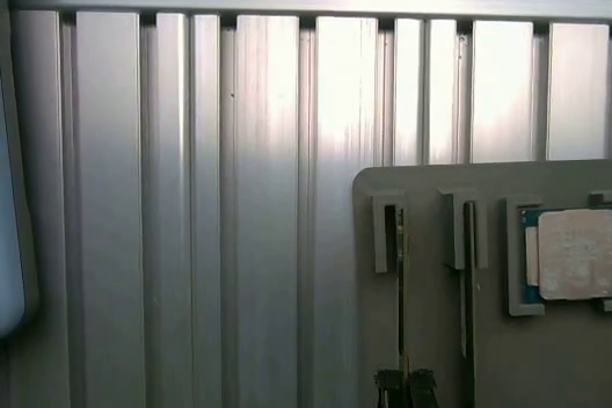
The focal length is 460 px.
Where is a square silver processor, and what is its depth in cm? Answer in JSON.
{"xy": [575, 249], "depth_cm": 21.8}
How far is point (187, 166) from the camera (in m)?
0.23
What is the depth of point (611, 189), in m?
0.23
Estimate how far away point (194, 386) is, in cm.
23.7
